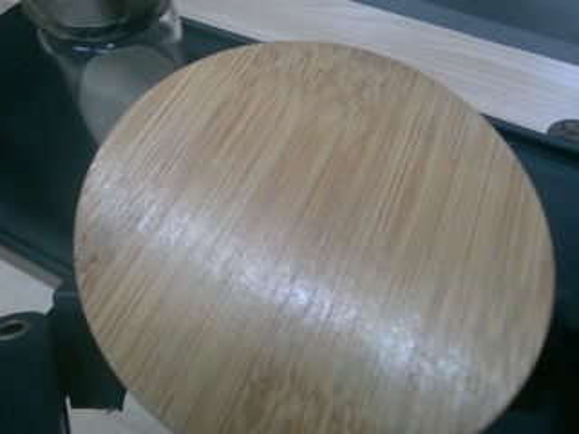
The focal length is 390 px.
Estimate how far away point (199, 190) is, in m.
0.072
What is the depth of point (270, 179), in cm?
7.3
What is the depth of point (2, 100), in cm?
24.5
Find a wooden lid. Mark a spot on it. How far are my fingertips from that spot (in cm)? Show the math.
Where the fingertips would meet: pixel (283, 246), depth ≈ 11.2 cm
Wooden lid: pixel (315, 261), depth ≈ 6.7 cm
Ahead = object depth - fingertip depth = 6.7 - 11.2 = -4.5 cm
Right of the fingertips ≈ 0.2 cm
Down from the fingertips ≈ -0.1 cm
Total distance = √(ahead² + right² + down²) = √((-4.5)² + 0.2² + (-0.1)²) = 4.5 cm
